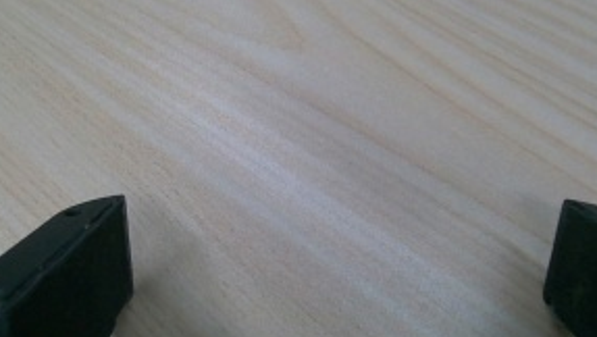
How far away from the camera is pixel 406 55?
130 millimetres

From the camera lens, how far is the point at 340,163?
113 millimetres

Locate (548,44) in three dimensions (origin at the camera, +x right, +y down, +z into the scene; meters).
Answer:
(0.072, -0.036, 0.133)

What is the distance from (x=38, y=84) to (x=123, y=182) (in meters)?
0.04

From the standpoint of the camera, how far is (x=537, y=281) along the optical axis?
0.325ft

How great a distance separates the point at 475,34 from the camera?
0.441 feet

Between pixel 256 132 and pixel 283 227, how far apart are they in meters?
0.03

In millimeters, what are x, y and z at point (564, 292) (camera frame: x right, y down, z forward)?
(49, 23, 82)

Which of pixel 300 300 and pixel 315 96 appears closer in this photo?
pixel 300 300

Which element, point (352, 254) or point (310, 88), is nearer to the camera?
point (352, 254)

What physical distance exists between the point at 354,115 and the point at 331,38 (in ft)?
0.09

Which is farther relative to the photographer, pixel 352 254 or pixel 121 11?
pixel 121 11

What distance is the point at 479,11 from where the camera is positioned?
13.9cm

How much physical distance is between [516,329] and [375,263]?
3.2 cm

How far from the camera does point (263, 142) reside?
0.380ft

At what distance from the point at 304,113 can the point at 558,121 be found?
0.219 ft

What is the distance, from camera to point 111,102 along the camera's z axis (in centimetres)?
12.1

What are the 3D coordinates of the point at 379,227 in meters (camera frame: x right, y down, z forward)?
(0.019, 0.014, 0.105)

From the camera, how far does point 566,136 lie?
118 millimetres

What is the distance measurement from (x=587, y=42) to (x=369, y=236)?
90 mm

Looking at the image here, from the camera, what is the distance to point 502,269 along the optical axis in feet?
0.33
